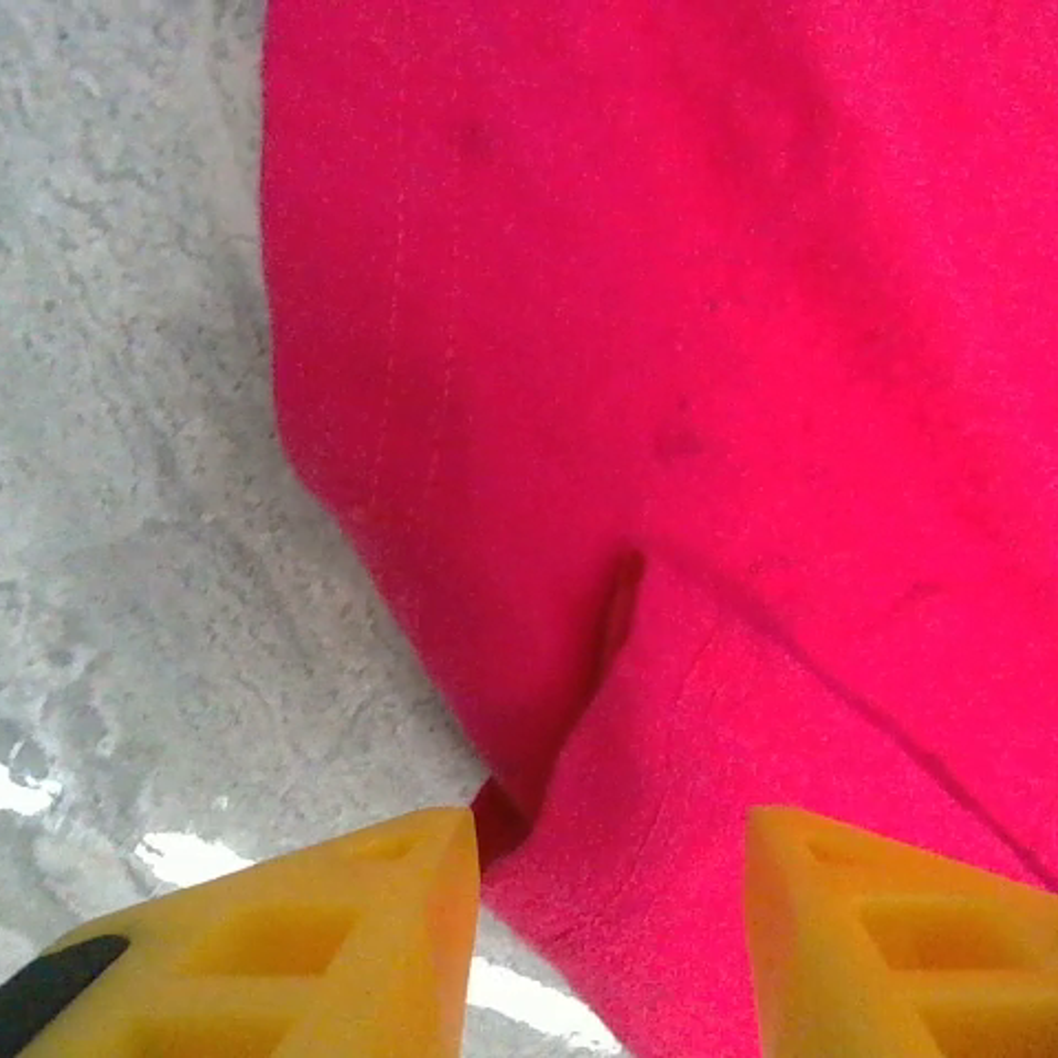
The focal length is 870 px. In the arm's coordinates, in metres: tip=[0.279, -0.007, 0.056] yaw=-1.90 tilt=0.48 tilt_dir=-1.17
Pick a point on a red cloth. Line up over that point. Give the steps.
Red cloth: at (867, 314)
Where the gripper would land: (513, 729)
Gap right in the image ≈ 0.058 m
Gap up in the image ≈ 0.063 m
Image right, in the arm's axes = (cos(yaw), sin(yaw)) = (cos(-1.90), sin(-1.90)) = (-0.323, -0.946)
Image up, in the arm's axes = (-sin(yaw), cos(yaw)) = (0.946, -0.323)
Move = gap right * image right + gap up * image up = 0.058 * (-0.323, -0.946) + 0.063 * (0.946, -0.323) = (0.041, -0.075) m
Goal = tip + move = (0.279, -0.007) + (0.041, -0.075) = (0.320, -0.082) m
Distance to move = sqrt(0.041^2 + (-0.075)^2) = 0.085 m
Lined up before the move (within 0.02 m)? 0.085 >= 0.02, so no
